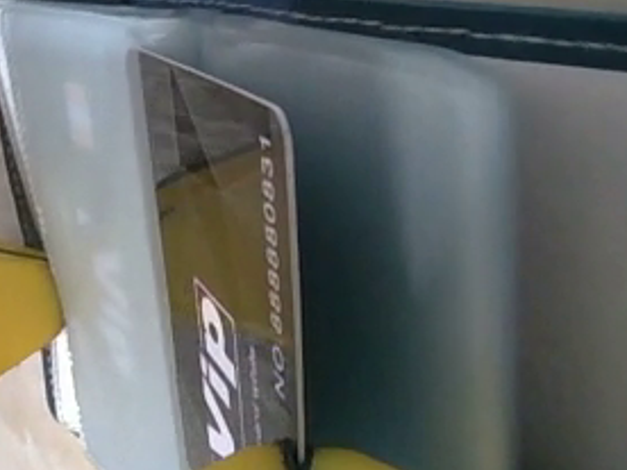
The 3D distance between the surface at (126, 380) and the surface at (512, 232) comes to 0.090m.
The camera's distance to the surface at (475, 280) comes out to 0.089m.
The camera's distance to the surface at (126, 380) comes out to 0.157m.
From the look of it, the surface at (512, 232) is 0.088m from the camera.
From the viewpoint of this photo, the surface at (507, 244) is 0.088m away.
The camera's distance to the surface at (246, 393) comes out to 0.114m.
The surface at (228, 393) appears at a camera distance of 0.120m.
